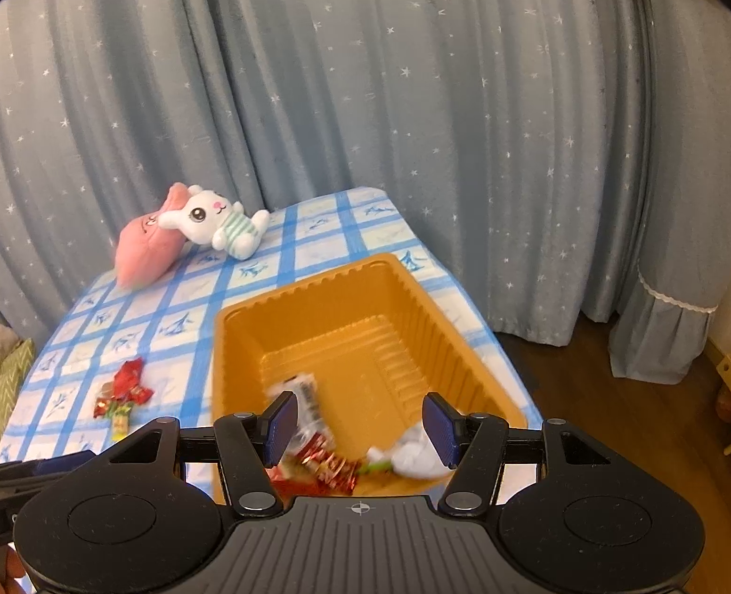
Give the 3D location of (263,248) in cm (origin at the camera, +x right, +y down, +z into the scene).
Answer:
(-18.4, -8.9, 62.1)

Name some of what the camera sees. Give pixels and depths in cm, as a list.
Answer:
- silver-and-green packet (413,453): 18.7 cm
- dark seaweed bar (309,399): 30.1 cm
- white rabbit toy (215,223): 55.4 cm
- pink plush (144,248): 55.7 cm
- gold plastic tray (361,291): 39.8 cm

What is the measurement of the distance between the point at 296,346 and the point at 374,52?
2.225 feet

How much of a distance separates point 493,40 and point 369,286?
2.549 ft

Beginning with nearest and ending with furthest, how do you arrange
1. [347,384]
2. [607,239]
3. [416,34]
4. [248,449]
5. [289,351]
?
[248,449] < [347,384] < [289,351] < [416,34] < [607,239]

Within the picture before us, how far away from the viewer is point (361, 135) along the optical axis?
78.4cm

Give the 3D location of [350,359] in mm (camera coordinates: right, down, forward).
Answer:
(-16, 65, 365)

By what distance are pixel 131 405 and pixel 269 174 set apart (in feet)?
1.968

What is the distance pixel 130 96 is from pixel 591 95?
1.177 m

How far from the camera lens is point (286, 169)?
2.505ft

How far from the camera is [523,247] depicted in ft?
3.465

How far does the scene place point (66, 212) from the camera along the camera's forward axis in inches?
27.00

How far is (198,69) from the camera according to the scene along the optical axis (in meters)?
0.586

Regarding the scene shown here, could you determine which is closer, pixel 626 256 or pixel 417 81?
pixel 417 81

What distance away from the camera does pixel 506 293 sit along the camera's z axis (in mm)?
1172

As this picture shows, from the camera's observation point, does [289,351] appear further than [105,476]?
Yes

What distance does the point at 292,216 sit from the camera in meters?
0.727

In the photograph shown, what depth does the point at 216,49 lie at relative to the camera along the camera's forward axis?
580 millimetres
